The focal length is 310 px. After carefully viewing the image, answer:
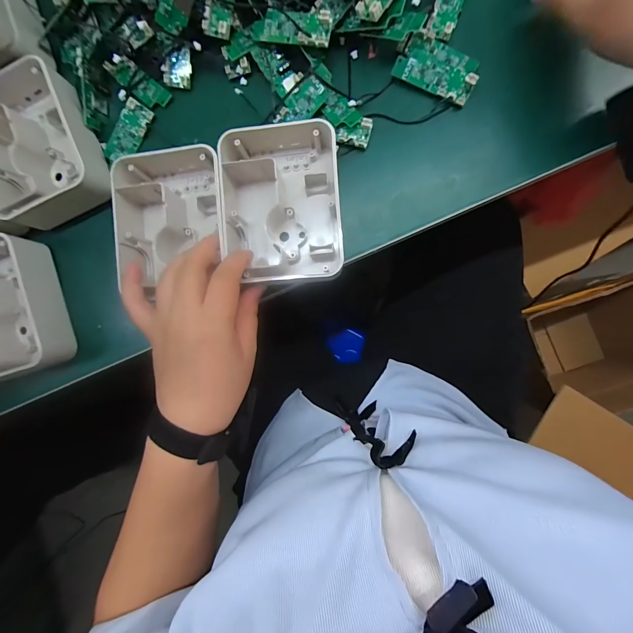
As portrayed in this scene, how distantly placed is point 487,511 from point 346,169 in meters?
0.28

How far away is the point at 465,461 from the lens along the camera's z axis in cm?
22.9

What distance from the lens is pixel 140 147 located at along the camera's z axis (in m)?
0.30

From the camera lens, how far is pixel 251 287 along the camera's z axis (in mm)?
265

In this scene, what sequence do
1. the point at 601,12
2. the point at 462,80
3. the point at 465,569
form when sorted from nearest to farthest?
1. the point at 465,569
2. the point at 601,12
3. the point at 462,80

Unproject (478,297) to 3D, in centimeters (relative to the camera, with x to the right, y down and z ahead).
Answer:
(24.9, -2.9, 47.7)

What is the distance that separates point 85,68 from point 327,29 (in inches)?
8.99

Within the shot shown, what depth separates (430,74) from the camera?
0.883ft

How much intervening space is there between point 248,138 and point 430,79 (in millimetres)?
167

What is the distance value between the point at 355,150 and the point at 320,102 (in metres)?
0.05

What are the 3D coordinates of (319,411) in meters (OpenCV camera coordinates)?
(0.003, 0.111, 0.364)

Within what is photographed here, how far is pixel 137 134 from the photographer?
30.1cm

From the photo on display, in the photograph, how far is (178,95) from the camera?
303 millimetres

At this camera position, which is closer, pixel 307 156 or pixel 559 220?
pixel 307 156

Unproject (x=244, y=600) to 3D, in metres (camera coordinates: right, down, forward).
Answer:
(-0.041, 0.159, 0.175)

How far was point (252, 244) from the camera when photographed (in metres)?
0.30

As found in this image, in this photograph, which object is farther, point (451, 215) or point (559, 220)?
point (559, 220)

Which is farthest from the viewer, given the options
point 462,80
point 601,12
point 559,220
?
point 559,220

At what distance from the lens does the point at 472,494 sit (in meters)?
0.20

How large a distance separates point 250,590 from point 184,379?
5.33 inches

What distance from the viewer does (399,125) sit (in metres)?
0.28

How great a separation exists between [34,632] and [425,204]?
4.999ft
